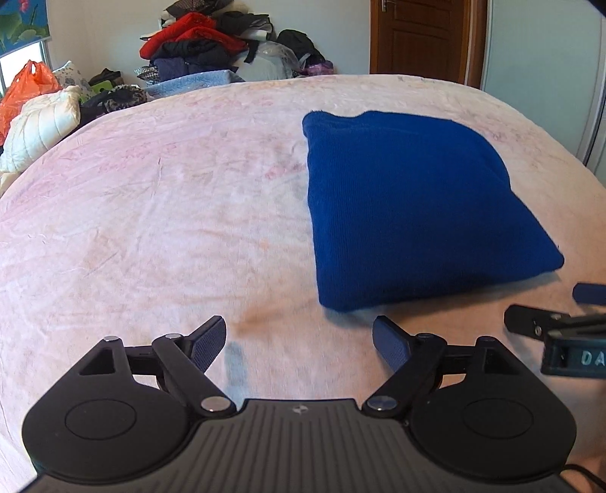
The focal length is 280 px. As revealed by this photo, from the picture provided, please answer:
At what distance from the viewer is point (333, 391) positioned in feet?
0.462

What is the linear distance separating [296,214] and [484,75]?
57.66 inches

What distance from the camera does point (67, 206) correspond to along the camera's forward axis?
0.291 meters

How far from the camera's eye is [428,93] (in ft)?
1.731

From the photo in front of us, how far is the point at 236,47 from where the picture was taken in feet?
4.863

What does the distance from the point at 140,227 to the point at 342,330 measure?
213 millimetres

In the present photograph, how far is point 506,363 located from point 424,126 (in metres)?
0.288

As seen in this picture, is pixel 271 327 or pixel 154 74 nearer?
pixel 271 327

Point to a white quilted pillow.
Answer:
[42,125]

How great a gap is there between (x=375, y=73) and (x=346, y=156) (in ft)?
7.646

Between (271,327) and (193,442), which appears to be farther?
(271,327)

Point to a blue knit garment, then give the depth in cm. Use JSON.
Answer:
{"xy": [413, 205], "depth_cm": 18.9}

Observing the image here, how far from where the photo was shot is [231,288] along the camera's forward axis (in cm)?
19.4

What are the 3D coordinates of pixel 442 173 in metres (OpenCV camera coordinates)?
(0.116, -0.065, 0.207)

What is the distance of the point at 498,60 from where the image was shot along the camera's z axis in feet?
2.776

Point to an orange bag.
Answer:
[27,87]

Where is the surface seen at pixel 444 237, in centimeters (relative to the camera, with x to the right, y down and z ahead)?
(9.5, -0.9, 17.3)

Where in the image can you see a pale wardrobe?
(545, 65)

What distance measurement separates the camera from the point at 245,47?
154.3 cm

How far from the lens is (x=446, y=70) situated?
1887mm

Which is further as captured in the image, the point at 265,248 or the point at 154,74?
the point at 154,74

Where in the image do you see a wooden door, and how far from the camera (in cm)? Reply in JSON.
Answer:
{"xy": [420, 38], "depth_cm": 170.7}

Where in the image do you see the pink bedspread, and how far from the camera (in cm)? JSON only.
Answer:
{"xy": [171, 212], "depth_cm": 26.0}
